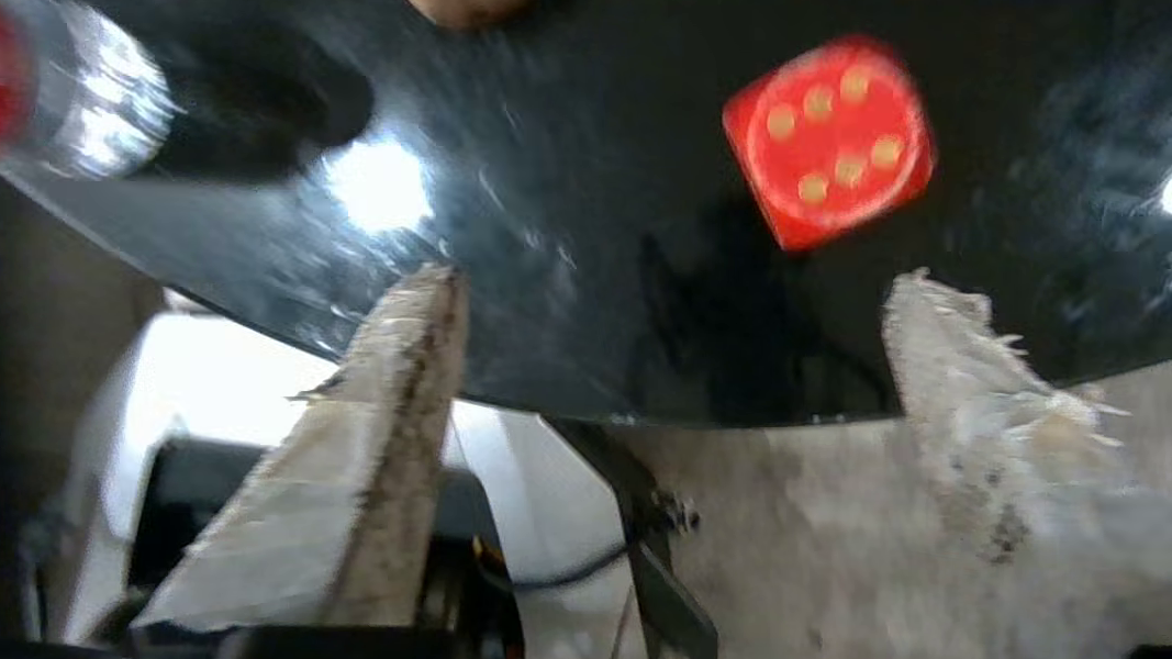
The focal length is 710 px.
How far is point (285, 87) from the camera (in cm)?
28.8
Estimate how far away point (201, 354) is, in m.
0.62
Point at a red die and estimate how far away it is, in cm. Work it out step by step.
Location: (829, 137)
Edge pixels: (747, 182), (920, 98)
Apparent span = sqrt((920 - 747)^2 + (182 - 98)^2) = 192 px
Real span: about 5.4 cm
Depth = focal length * real span / apparent span = 710 * 5.4 / 192 = 20.0 cm
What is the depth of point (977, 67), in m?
0.24
